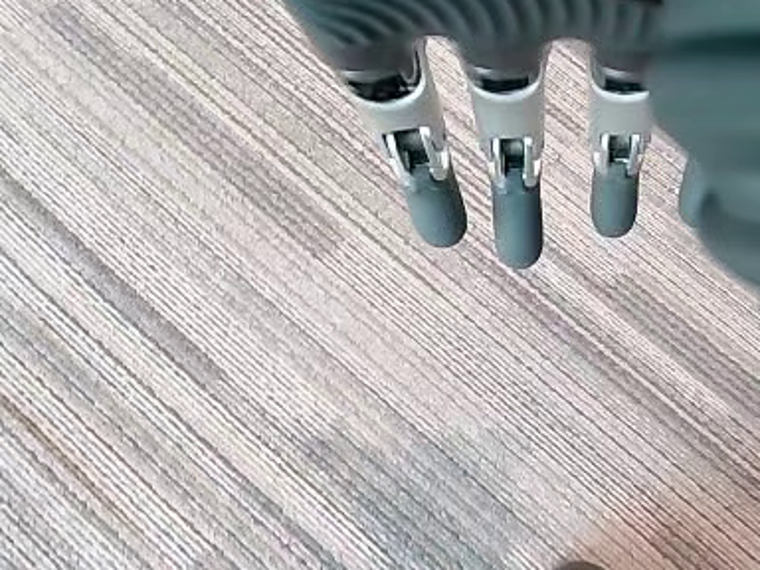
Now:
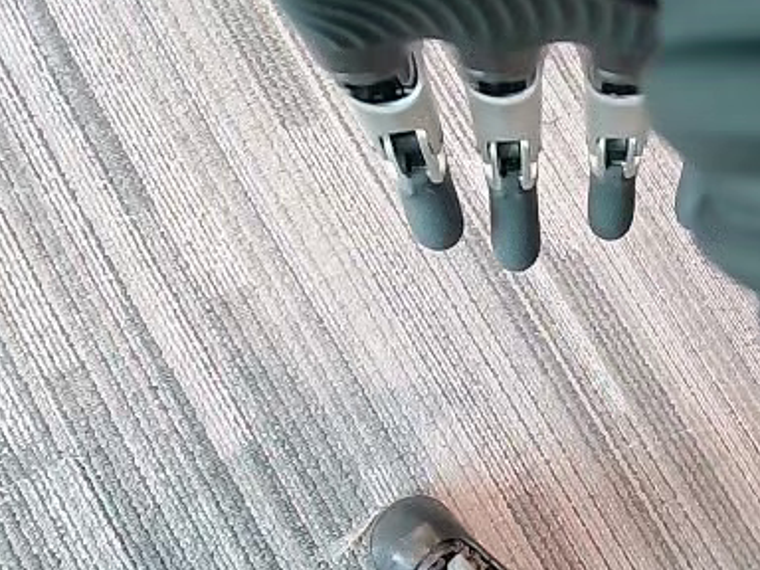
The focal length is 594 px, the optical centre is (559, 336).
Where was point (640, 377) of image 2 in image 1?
[729, 374]
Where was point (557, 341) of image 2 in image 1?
[638, 368]
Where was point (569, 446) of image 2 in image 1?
[687, 466]
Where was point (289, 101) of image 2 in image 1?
[313, 232]
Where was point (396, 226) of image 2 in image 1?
[450, 312]
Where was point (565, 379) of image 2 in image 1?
[658, 401]
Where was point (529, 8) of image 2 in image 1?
on the gripper
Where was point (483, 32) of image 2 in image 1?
on the gripper
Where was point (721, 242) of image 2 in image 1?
on the gripper
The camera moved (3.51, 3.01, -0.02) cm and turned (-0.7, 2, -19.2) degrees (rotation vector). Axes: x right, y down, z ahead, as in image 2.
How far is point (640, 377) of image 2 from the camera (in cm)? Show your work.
Match in image 1: (729, 374)
Lens distortion: small
Without the rotation = (729, 374) rotated by (0.7, -2, 19.2) degrees = (687, 416)
Shift in x = 687 − 640 = 47 px
Pixels from centre = 687 − 559 = 128 px
Depth = (focal length × move right − pixels from centre × move ahead) ÷ shift = (594 × 3.51 − 128 × (-0.02)) ÷ 47 = (2084.94 − (-2.56)) ÷ 47 = 2087.5 ÷ 47 = 44.4 cm
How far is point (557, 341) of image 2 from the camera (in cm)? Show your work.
Match in image 1: (638, 368)
Lens distortion: small
Without the rotation = (638, 368) rotated by (0.7, -2, 19.2) degrees = (604, 381)
Shift in x = 604 − 557 = 47 px
Pixels from centre = 604 − 559 = 45 px
Depth = (focal length × move right − pixels from centre × move ahead) ÷ shift = (594 × 3.51 − 45 × (-0.02)) ÷ 47 = (2084.94 − (-0.9)) ÷ 47 = 2085.84 ÷ 47 = 44.4 cm
